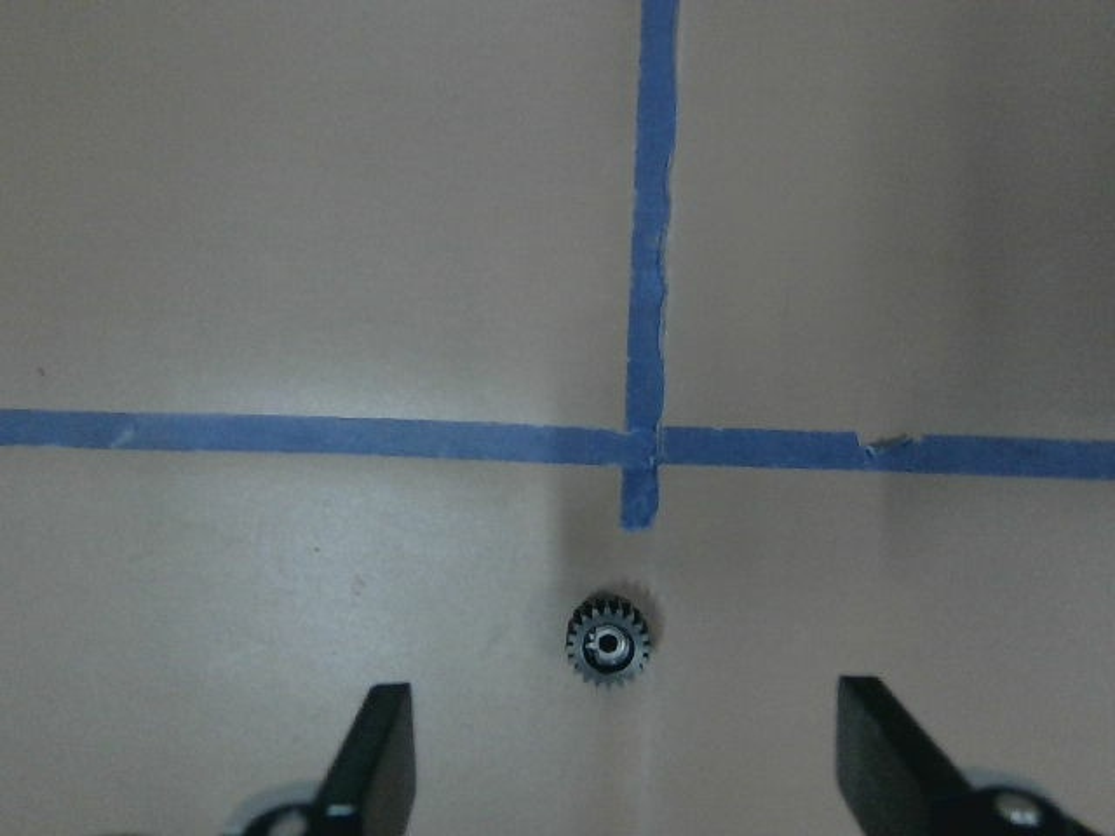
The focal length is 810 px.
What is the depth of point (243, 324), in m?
0.216
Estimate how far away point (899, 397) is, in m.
0.207
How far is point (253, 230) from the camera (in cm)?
21.4
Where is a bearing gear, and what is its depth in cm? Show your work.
Location: (605, 634)
Endpoints: (608, 594), (608, 683)
Apparent size = 683 − 594 = 89 px
True size ≈ 2.2 cm
Distance from the camera = focal length × true size ÷ apparent size = 810 × 2.2 ÷ 89 = 20.0 cm
